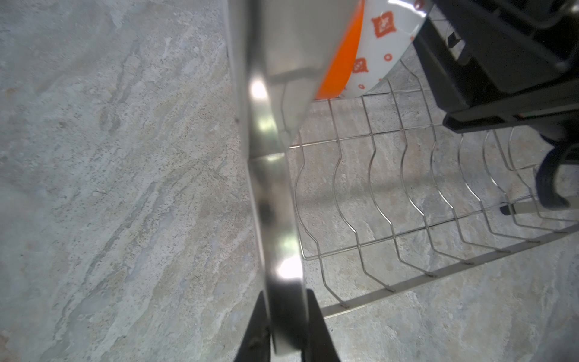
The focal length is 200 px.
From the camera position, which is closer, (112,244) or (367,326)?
(112,244)

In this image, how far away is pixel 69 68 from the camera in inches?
7.66

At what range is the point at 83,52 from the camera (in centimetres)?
20.0

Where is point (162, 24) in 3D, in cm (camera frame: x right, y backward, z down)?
(-13.2, -22.0, -16.3)

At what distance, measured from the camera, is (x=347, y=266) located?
210 millimetres

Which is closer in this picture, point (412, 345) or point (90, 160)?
point (90, 160)

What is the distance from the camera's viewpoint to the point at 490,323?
0.751 feet

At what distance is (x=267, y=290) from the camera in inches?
2.61

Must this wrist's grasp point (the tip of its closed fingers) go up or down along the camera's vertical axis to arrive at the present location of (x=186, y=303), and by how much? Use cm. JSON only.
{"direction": "down", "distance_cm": 4.6}

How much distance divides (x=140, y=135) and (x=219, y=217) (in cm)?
10.6

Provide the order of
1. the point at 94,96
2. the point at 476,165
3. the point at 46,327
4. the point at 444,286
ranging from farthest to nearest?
the point at 476,165 > the point at 444,286 > the point at 94,96 > the point at 46,327

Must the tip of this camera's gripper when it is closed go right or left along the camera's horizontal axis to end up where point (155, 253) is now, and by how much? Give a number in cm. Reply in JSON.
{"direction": "left", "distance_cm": 11.5}

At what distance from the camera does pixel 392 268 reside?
219 mm

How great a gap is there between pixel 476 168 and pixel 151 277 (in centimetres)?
38.7

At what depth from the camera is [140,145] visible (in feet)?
0.638

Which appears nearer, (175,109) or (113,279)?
(113,279)

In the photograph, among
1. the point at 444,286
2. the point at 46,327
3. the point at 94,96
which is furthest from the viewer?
the point at 444,286

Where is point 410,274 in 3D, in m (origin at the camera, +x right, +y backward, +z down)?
(0.137, -0.222, 0.091)

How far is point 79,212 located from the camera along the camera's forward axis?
176mm

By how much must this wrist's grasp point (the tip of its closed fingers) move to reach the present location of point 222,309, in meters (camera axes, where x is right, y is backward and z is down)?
(-0.055, -0.089, 0.054)

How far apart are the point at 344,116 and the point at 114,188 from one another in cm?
24.5

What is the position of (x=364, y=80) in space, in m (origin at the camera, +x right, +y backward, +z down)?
(0.054, -0.137, -0.066)

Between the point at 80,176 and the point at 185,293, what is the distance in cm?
13.5

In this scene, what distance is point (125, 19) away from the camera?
0.213 m

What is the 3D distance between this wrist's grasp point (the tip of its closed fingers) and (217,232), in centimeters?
11.8

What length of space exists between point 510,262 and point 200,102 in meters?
0.405

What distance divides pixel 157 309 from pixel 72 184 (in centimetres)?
12.7
